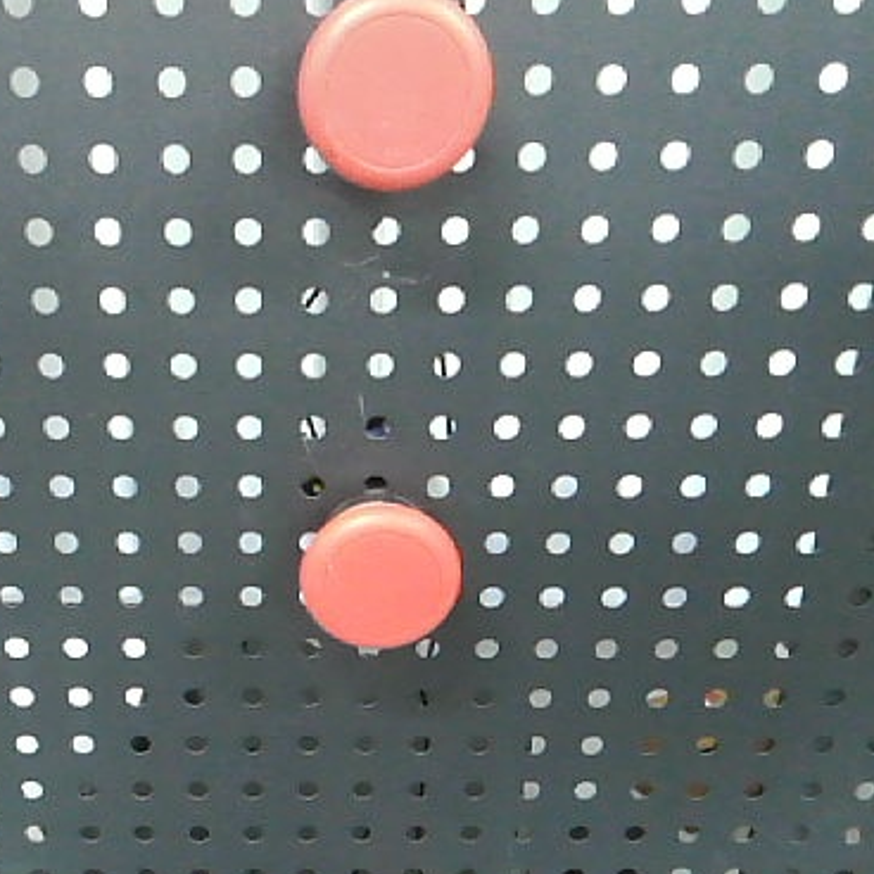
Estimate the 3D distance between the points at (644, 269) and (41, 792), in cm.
21.3
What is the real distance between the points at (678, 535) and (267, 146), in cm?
14.1
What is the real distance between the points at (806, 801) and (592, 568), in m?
0.105
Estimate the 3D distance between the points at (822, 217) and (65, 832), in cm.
25.5
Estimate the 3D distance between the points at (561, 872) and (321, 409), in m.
0.163
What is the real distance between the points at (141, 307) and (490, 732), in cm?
14.9
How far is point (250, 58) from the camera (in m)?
0.251
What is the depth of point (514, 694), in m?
0.319
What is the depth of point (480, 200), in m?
0.263
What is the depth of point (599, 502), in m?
0.294
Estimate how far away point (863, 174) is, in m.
0.261
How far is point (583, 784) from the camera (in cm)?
33.5
